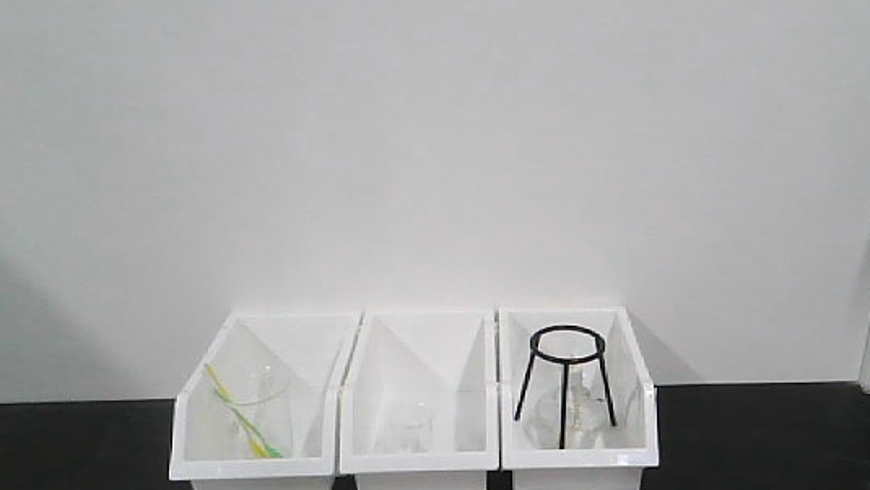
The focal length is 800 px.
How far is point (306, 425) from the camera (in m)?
0.94
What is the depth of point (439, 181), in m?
0.90
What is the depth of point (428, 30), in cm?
83.2
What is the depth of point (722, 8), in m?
0.84
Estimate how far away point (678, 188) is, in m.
0.91
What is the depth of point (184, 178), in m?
0.89
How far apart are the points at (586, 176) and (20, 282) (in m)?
0.66
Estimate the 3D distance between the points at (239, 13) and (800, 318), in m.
0.73
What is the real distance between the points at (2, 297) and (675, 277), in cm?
78.4
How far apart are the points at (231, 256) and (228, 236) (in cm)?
2.3
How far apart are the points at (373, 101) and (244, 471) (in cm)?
40.3
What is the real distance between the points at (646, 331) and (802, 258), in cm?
20.5
